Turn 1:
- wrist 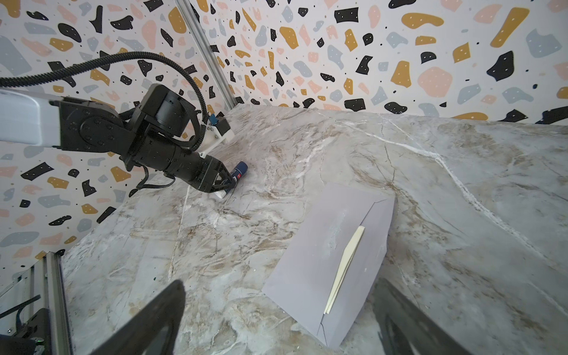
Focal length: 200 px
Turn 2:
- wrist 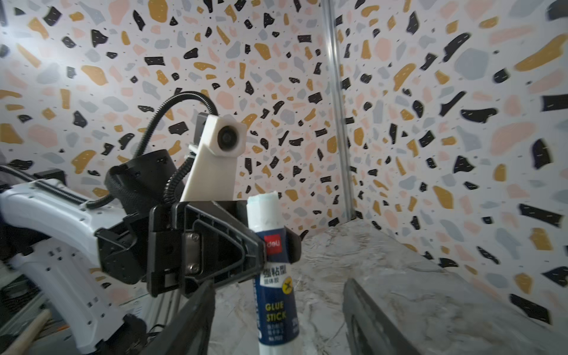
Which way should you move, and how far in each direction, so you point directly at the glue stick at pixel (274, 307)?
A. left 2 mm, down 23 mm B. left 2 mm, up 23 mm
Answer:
A.
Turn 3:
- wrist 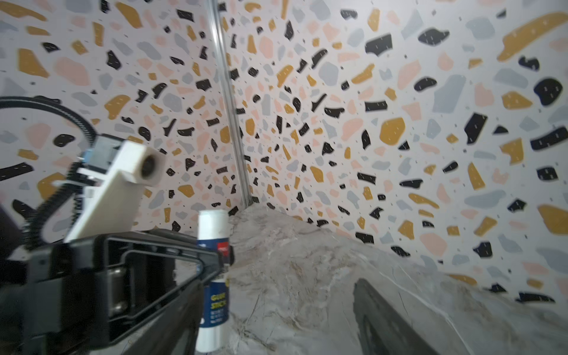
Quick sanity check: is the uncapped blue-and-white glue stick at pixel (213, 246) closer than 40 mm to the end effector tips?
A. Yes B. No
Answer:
B.
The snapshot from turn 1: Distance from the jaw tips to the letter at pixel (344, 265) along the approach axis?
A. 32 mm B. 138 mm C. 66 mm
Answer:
B.
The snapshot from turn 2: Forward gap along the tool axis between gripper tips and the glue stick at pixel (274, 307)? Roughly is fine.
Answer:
7 mm.
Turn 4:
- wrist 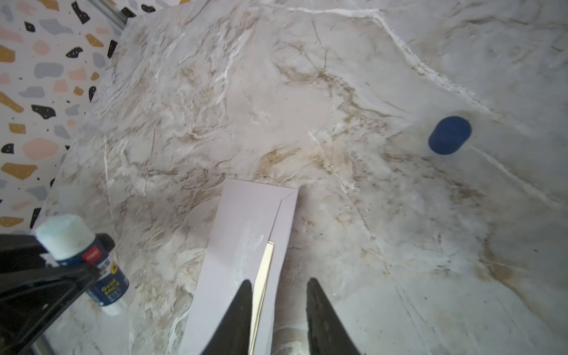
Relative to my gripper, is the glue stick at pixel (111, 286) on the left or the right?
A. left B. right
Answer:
A.
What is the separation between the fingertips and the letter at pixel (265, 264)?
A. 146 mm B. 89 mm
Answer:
A.
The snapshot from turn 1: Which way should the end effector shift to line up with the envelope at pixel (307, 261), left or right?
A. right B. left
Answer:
A.
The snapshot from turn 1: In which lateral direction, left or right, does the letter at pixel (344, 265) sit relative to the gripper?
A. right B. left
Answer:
A.
